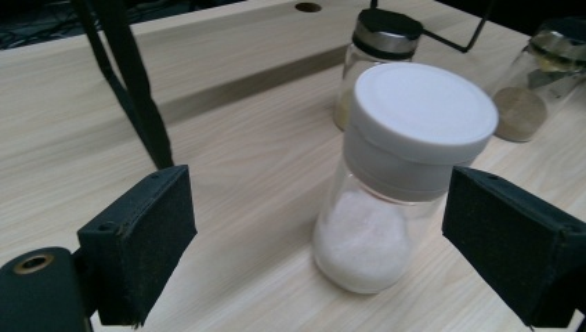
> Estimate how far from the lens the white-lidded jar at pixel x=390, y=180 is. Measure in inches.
4.9 in.
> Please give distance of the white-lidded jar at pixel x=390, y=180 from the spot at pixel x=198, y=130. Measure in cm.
23.2 cm.
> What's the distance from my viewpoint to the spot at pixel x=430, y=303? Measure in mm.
202 mm.
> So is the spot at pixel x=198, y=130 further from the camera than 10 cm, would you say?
Yes.
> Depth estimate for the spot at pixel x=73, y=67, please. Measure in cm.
37.7 cm.
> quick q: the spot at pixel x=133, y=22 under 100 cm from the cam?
No.
